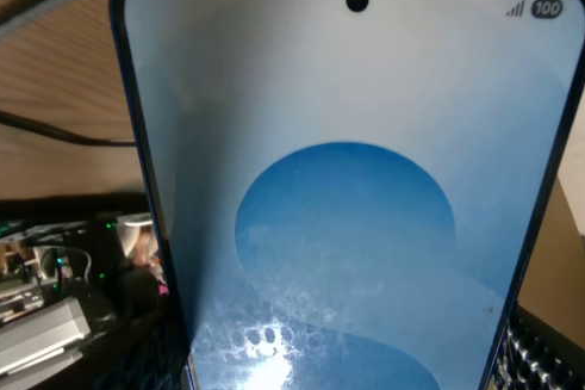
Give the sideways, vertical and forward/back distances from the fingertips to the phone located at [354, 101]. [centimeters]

right: 0 / up: 6 / back: 0

